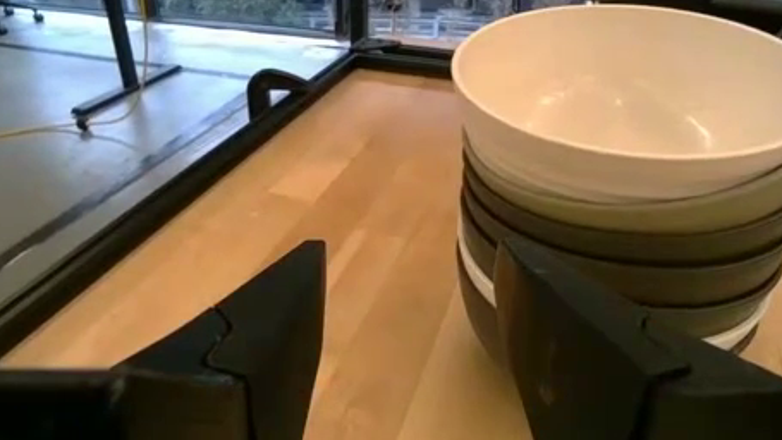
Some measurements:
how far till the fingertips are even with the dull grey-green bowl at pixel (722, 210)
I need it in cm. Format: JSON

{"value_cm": 8.9}

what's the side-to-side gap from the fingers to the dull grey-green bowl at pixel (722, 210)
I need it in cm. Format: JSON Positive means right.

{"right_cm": 12.2}

